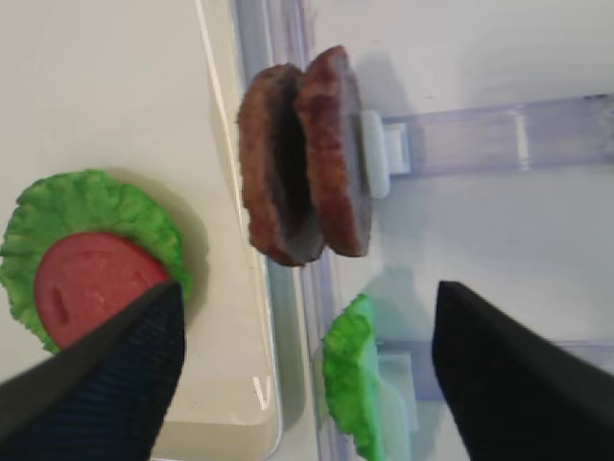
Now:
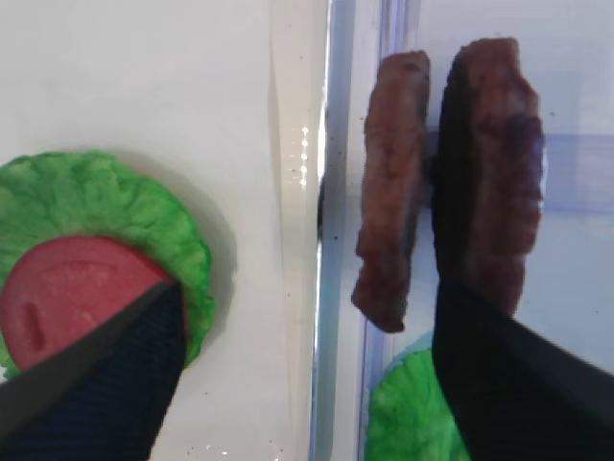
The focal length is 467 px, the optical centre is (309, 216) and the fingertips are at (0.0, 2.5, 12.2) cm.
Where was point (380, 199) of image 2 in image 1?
[247, 164]
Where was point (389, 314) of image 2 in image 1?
[274, 247]
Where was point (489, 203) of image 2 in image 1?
[312, 157]
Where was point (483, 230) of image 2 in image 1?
[313, 177]
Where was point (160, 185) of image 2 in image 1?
[138, 189]
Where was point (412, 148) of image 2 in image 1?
[259, 127]
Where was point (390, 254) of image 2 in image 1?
[260, 202]
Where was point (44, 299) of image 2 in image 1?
[64, 283]
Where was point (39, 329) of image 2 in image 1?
[63, 308]
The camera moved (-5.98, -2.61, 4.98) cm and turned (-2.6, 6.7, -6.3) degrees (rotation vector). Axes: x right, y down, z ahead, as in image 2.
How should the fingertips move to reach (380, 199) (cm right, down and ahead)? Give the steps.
Match in image 1: (247, 164)
Lens distortion: small
With the camera's turn undone = (247, 164) rotated by (2.6, -6.7, 6.3) degrees = (197, 131)
Shift in x = 197 - 380 = -183 px
Pixels from centre = 197 - 309 = -112 px
Depth = (focal length * move right - pixels from centre * move ahead) / shift = (467 * (-5.98) - (-112) * 4.98) / (-183) = (-2792.66 - (-557.76)) / (-183) = -2234.9 / (-183) = 12.2 cm
Right of the camera = (x - centre x) * depth / focal length = (380 - 309) * 12.2 / 467 = 1.9 cm
Down from the camera = (y - centre y) * depth / focal length = (199 - 216) * 12.2 / 467 = -0.4 cm
Offset = (right, down, depth) - fingertips = (1.9, -0.4, 12.2) - (0.0, 2.5, 12.2) = (1.9, -2.9, 0.0) cm
If I closed now, would that point be between the fingertips? no
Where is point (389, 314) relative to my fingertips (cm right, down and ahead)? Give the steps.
Match in image 1: (274, 247)
Lens distortion: small
With the camera's turn undone = (274, 247) rotated by (2.6, -6.7, 6.3) degrees = (216, 219)
Shift in x = 216 - 389 = -173 px
Pixels from centre = 216 - 309 = -93 px
Depth = (focal length * move right - pixels from centre * move ahead) / shift = (467 * (-5.98) - (-93) * 4.98) / (-173) = (-2792.66 - (-463.14)) / (-173) = -2329.52 / (-173) = 13.5 cm
Right of the camera = (x - centre x) * depth / focal length = (389 - 309) * 13.5 / 467 = 2.3 cm
Down from the camera = (y - centre y) * depth / focal length = (314 - 216) * 13.5 / 467 = 2.8 cm
Offset = (right, down, depth) - fingertips = (2.3, 2.8, 13.5) - (0.0, 2.5, 12.2) = (2.3, 0.3, 1.3) cm
If I closed now, would that point be between the fingertips? maybe
